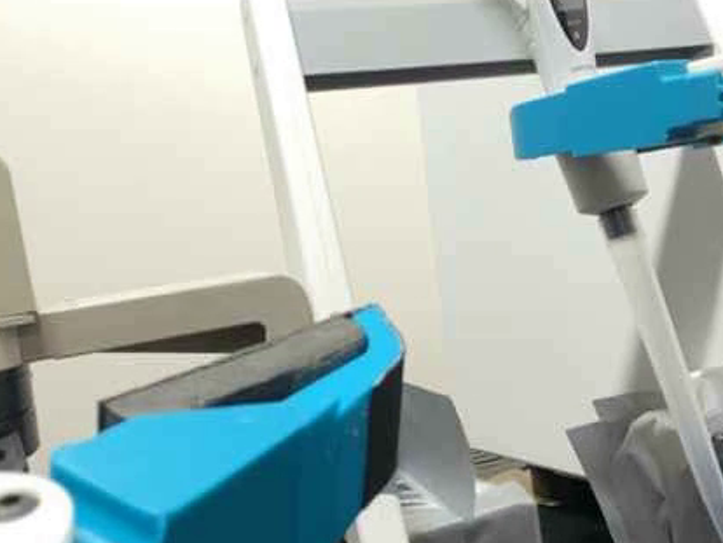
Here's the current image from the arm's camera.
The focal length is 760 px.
Tell me if the pipette is nearer to the camera than 34 in.
=> yes
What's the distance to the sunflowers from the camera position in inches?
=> no sunflowers in this image
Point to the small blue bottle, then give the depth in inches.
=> not in view
